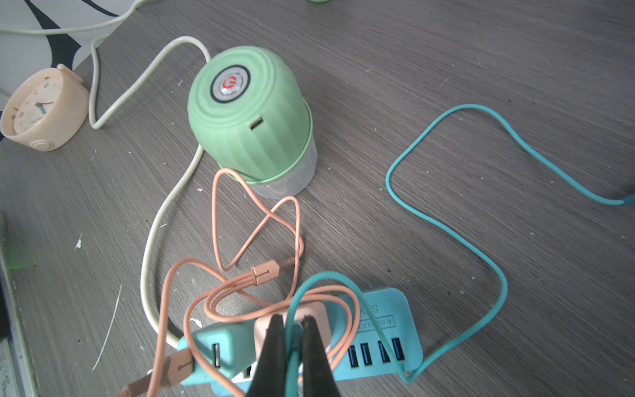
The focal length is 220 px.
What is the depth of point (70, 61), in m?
0.451
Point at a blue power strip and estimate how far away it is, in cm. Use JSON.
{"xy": [364, 363], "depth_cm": 15.1}
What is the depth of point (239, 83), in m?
0.142
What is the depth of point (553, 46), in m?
0.219
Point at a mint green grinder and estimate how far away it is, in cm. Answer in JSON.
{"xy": [248, 108], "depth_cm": 13.5}
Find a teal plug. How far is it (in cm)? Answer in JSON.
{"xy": [223, 341], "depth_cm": 13.1}
